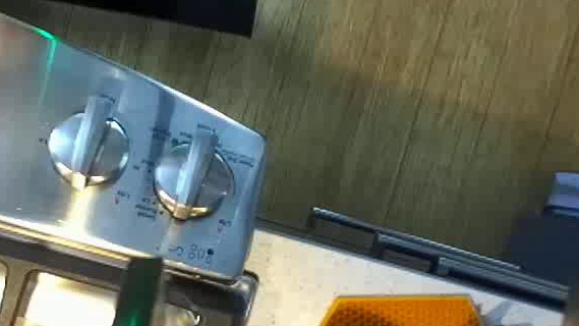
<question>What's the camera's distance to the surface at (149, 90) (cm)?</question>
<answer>The camera is 49.7 cm from the surface at (149, 90).</answer>
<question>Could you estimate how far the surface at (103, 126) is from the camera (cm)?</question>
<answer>Roughly 46.7 cm.</answer>
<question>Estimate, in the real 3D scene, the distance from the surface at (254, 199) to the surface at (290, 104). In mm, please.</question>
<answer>Best guess: 923 mm.</answer>
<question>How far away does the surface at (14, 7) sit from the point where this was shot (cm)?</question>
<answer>It's about 131.3 cm away.</answer>
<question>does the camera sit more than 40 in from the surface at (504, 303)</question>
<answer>no</answer>
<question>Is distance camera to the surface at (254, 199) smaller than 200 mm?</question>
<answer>no</answer>
